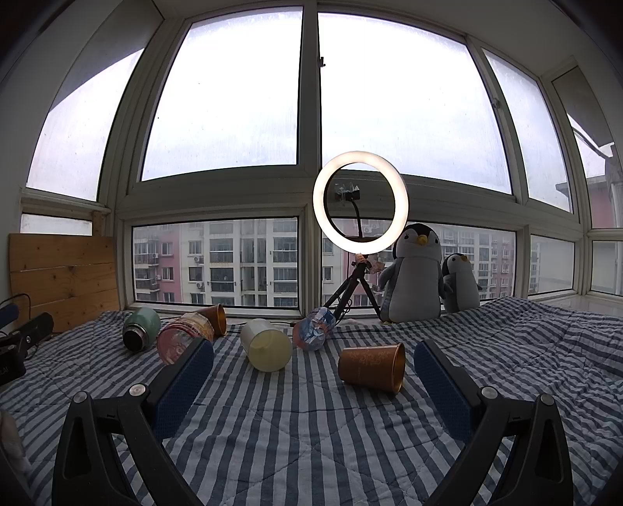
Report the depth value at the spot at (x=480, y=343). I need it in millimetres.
about 406 mm

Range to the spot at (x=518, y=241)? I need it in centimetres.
about 73.7 cm

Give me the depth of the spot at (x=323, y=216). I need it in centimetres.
about 61.7 cm

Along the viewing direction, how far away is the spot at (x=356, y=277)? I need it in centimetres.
about 60.6 cm

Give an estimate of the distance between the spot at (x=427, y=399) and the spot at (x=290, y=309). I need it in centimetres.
about 53.9 cm

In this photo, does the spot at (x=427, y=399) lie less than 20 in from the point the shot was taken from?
yes

